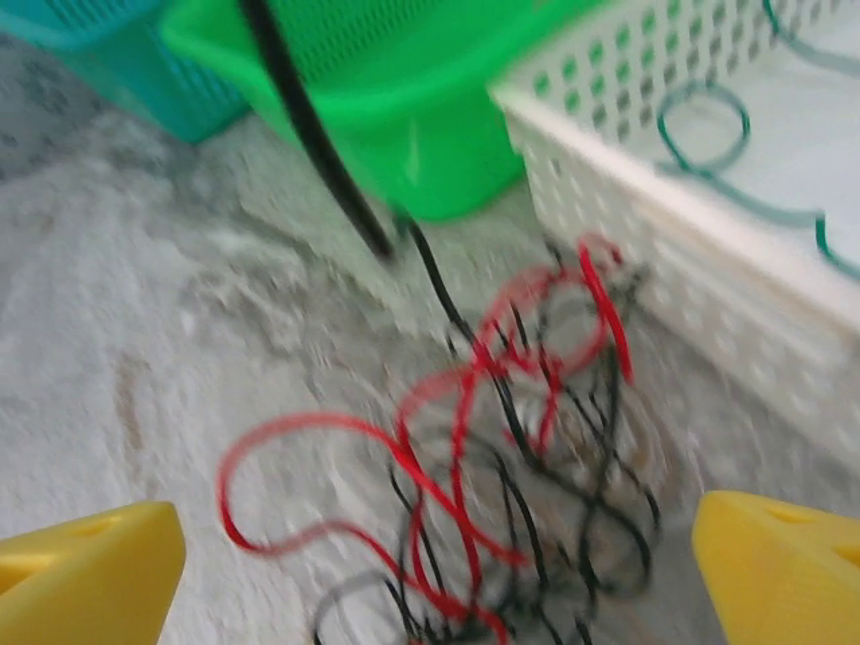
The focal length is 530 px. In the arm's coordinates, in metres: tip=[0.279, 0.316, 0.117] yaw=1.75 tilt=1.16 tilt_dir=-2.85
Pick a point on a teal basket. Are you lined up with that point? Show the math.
Teal basket: pixel (109, 43)
Spot straight below the gripper: (516, 628)
Error right in the picture ≈ -0.201 m
Error up in the picture ≈ 0.310 m
Picture right, in the arm's axes = (cos(yaw), sin(yaw)) = (cos(1.75), sin(1.75)) = (-0.178, 0.984)
Picture up, in the arm's axes = (-sin(yaw), cos(yaw)) = (-0.984, -0.178)
Move = error right · picture right + error up · picture up = -0.201 · (-0.178, 0.984) + 0.310 · (-0.984, -0.178) = (-0.269, -0.253) m
Goal = tip + move = (0.279, 0.316) + (-0.269, -0.253) = (0.010, 0.063) m
Distance to move = √((-0.269)² + (-0.253)²) = 0.369 m
Lined up (within 0.02 m)? 0.369 ≥ 0.02, so no
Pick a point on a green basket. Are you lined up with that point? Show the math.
Green basket: pixel (390, 120)
Spot straight below the gripper: (516, 628)
Error right in the picture ≈ -0.016 m
Error up in the picture ≈ 0.152 m
Picture right, in the arm's axes = (cos(yaw), sin(yaw)) = (cos(1.75), sin(1.75)) = (-0.178, 0.984)
Picture up, in the arm's axes = (-sin(yaw), cos(yaw)) = (-0.984, -0.178)
Move = error right · picture right + error up · picture up = -0.016 · (-0.178, 0.984) + 0.152 · (-0.984, -0.178) = (-0.147, -0.043) m
Goal = tip + move = (0.279, 0.316) + (-0.147, -0.043) = (0.132, 0.273) m
Distance to move = √((-0.147)² + (-0.043)²) = 0.153 m
Lined up (within 0.02 m)? 0.153 ≥ 0.02, so no
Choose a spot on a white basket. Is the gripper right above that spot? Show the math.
White basket: pixel (745, 288)
Spot straight below the gripper: (516, 628)
Error right in the picture ≈ 0.082 m
Error up in the picture ≈ 0.069 m
Picture right, in the arm's axes = (cos(yaw), sin(yaw)) = (cos(1.75), sin(1.75)) = (-0.178, 0.984)
Picture up, in the arm's axes = (-sin(yaw), cos(yaw)) = (-0.984, -0.178)
Move = error right · picture right + error up · picture up = 0.082 · (-0.178, 0.984) + 0.069 · (-0.984, -0.178) = (-0.082, 0.068) m
Goal = tip + move = (0.279, 0.316) + (-0.082, 0.068) = (0.197, 0.384) m
Distance to move = √((-0.082)² + 0.068²) = 0.107 m
Lined up (within 0.02 m)? 0.107 ≥ 0.02, so no
